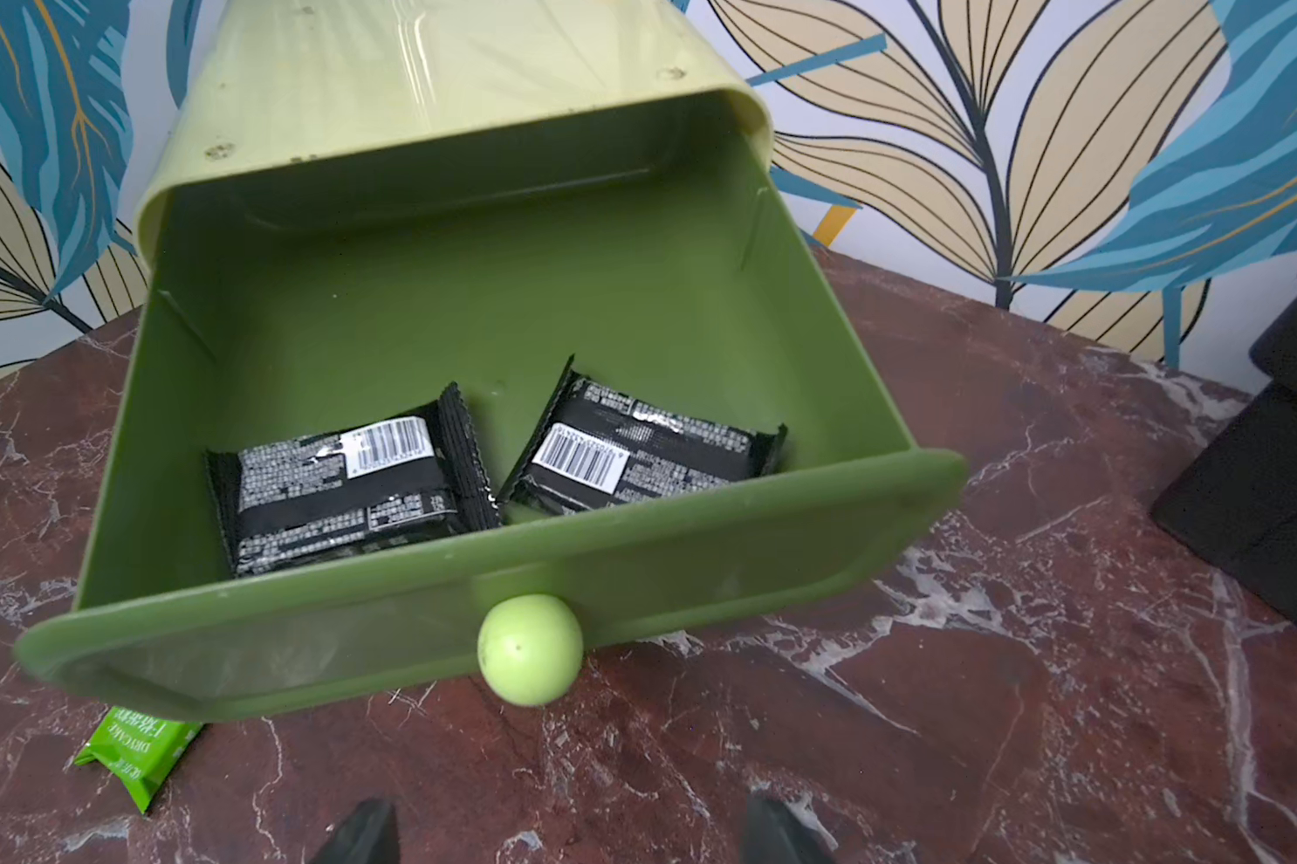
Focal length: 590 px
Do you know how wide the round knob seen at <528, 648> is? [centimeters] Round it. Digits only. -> 2
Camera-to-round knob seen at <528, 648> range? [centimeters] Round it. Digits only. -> 12
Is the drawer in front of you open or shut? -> The drawer is open.
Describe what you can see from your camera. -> A pale yellow-green container has its green drawer pulled out, with two black packets with barcodes inside. A small bright green packet lies on the reddish-brown, white-veined surface near the drawer's left end. Behind it all is a backdrop with large blue and beige leaves, and part of a black object shows at the right edge.
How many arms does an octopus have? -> An octopus has eight arms.
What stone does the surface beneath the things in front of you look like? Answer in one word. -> Marble
